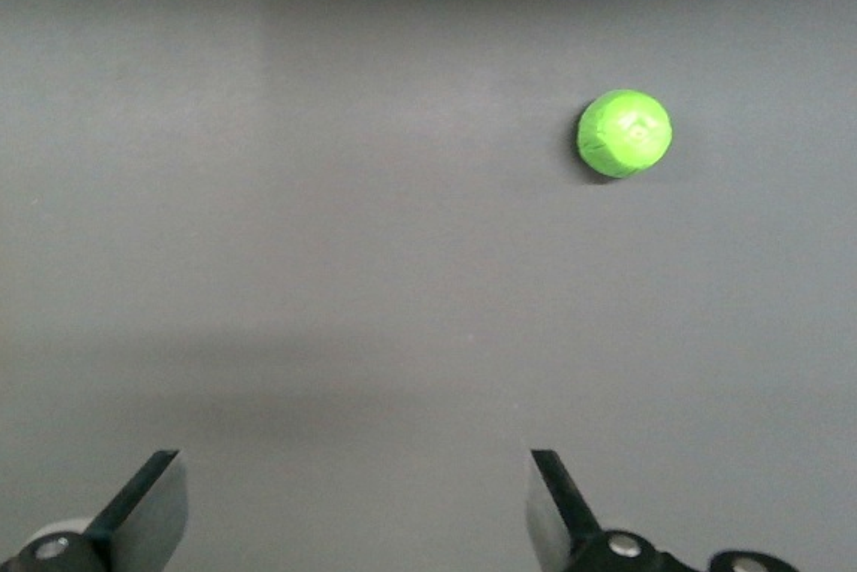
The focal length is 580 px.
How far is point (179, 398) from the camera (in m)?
0.60
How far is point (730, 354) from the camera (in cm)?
57.4
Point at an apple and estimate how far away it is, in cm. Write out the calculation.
Location: (626, 135)
Edge pixels: (590, 166), (656, 100)
Span in pixels = √((656 - 590)² + (166 - 100)²) = 93 px
Physical span ≈ 7.5 cm
Depth = focal length · physical span / span in pixels = 580 · 7.5 / 93 = 46.8 cm
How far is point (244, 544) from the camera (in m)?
0.62
